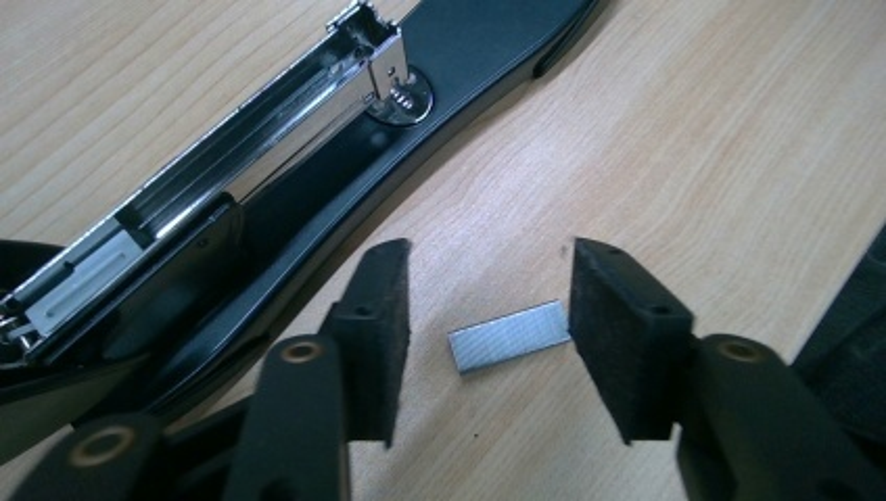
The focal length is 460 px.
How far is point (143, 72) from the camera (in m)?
0.18
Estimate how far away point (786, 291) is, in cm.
14.3
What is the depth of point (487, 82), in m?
0.15
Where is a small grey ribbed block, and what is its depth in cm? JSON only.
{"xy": [506, 339], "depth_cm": 13.9}
